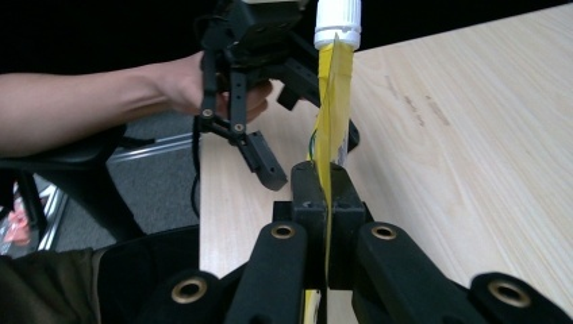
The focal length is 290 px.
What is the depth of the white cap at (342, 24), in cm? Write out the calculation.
True size ≈ 1.6 cm
Opposite edges: (317, 24), (361, 25)
Size in pixels = √((361 − 317)² + (25 − 24)²) = 44 px
Depth = focal length × true size / size in pixels = 290 × 1.6 / 44 = 10.5 cm
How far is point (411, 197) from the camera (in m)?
0.288
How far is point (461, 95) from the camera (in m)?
0.354
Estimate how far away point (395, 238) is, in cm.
6.8
